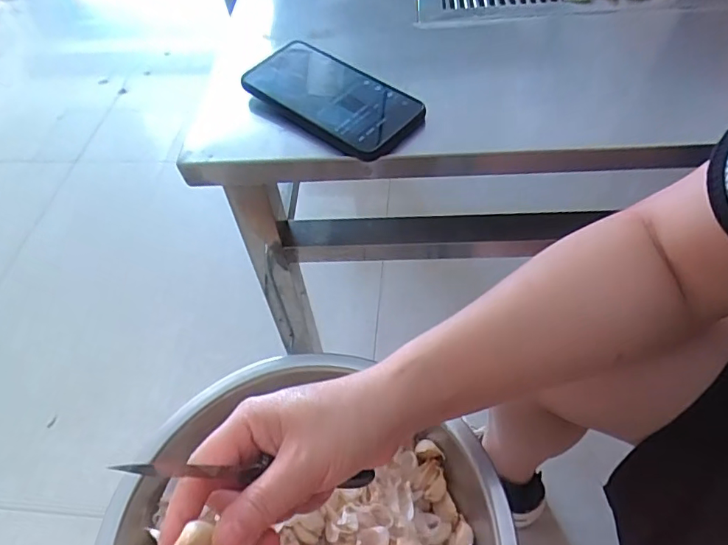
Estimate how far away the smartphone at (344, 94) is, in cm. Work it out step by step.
Opposite edges: (258, 63), (406, 139)
Physical size parallel to the image plane ≈ 13.8 cm
Size in pixels = sqrt((406 - 258)^2 + (139 - 63)^2) = 166 px
Focal length ≈ 520 px
Distance = focal length * physical size / size in pixels = 520 * 13.8 / 166 = 43.2 cm
